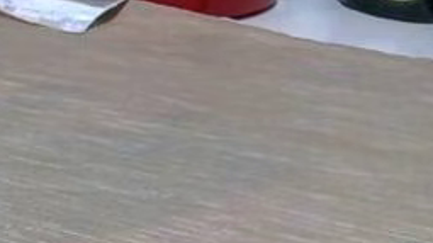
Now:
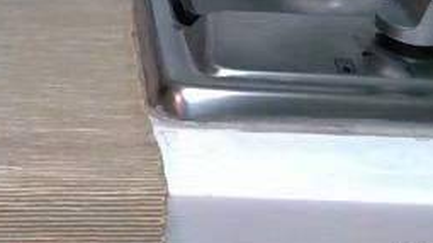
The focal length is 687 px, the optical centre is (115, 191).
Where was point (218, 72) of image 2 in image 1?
out of view
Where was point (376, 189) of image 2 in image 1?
out of view
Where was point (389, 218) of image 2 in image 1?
out of view
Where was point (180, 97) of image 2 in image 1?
out of view
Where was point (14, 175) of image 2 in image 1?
out of view
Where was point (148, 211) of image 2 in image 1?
out of view
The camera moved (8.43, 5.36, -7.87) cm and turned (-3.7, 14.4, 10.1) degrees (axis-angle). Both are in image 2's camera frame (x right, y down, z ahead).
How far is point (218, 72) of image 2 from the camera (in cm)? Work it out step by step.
Match in image 1: out of view, so can't triangulate
Depth by eye ≈ 25.3 cm
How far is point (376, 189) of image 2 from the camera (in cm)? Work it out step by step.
Match in image 1: out of view, so can't triangulate
Depth by eye ≈ 21.0 cm
